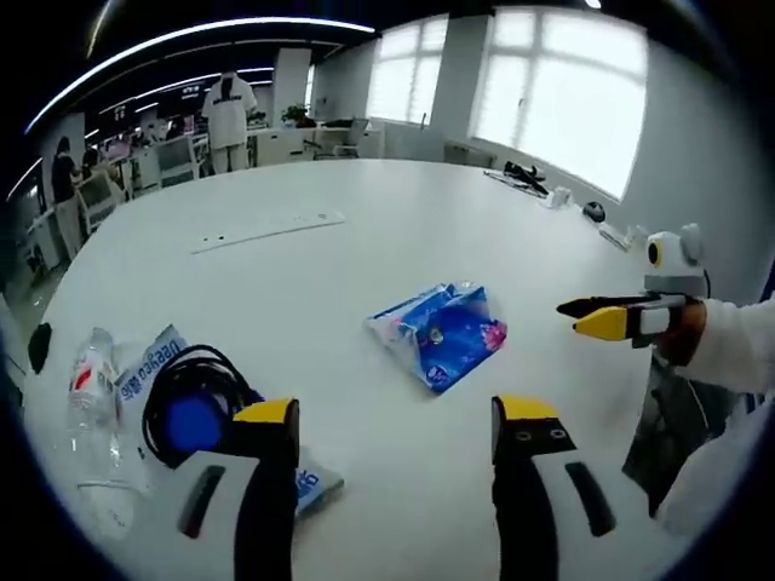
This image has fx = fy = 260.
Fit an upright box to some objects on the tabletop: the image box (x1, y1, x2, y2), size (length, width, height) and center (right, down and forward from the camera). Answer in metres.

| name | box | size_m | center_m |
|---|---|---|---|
| blue white tissue pack | [366, 282, 507, 393] | [0.130, 0.107, 0.036] | [0.060, 0.035, 0.263] |

